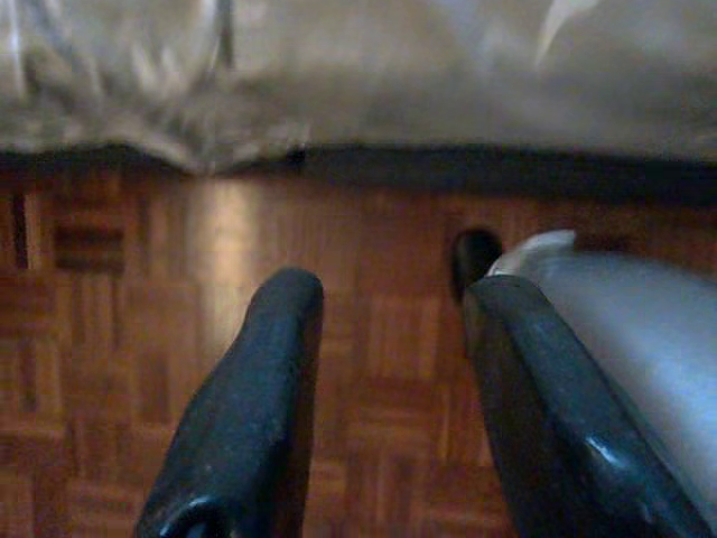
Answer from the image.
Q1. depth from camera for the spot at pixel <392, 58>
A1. 22.7 cm

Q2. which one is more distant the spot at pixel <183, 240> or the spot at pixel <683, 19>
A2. the spot at pixel <183, 240>

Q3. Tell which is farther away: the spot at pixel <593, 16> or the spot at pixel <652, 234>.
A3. the spot at pixel <652, 234>

